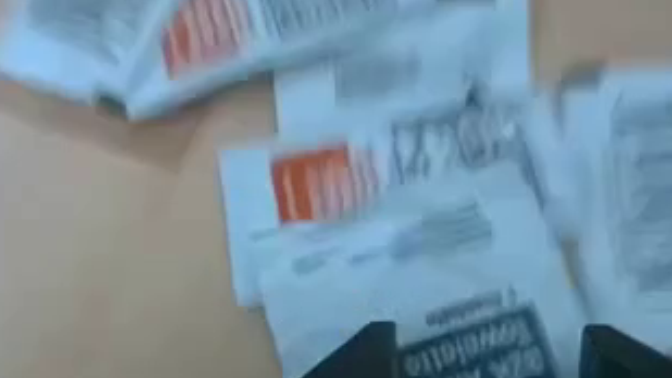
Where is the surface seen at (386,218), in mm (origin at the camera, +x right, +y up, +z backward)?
(9, -5, -122)

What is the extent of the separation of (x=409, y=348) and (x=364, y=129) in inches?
1.63

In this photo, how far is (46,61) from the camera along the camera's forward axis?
0.481 ft

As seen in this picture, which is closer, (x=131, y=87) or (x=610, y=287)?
(x=610, y=287)

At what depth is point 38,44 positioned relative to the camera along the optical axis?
14.9 centimetres

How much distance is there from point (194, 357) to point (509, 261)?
0.181ft

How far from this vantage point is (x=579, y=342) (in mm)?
110

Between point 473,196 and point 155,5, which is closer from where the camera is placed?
point 473,196

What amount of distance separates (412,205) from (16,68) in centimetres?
8.4

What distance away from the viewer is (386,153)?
127mm

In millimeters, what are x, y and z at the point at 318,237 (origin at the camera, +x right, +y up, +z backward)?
(-3, -8, -122)

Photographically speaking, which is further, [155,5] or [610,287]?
[155,5]

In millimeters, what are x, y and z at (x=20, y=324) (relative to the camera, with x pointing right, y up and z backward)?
(-53, -23, -125)

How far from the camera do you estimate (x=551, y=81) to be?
0.445 feet

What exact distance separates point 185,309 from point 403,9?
7.1cm

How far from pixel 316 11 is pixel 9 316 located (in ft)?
0.256

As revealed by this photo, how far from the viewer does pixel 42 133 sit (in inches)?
5.57

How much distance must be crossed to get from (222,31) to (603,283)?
0.283 feet

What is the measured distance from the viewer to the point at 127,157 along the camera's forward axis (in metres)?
0.136

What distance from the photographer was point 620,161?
125mm

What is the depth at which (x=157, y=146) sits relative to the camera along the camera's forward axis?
136 mm
